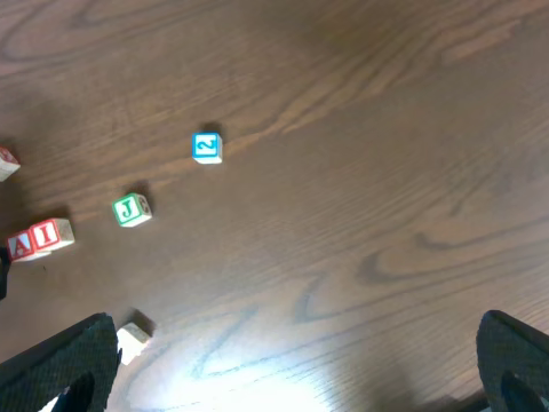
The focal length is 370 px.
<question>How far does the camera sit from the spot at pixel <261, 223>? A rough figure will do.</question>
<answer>46 centimetres</answer>
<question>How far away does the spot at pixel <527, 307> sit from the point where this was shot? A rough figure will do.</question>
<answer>43 centimetres</answer>
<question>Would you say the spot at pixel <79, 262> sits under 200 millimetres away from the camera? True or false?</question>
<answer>false</answer>
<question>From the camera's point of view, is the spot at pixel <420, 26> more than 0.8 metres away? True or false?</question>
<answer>false</answer>
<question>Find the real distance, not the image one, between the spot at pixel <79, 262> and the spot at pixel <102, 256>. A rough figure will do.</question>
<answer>3 centimetres</answer>
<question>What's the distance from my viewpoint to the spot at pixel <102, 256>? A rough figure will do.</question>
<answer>46 centimetres</answer>
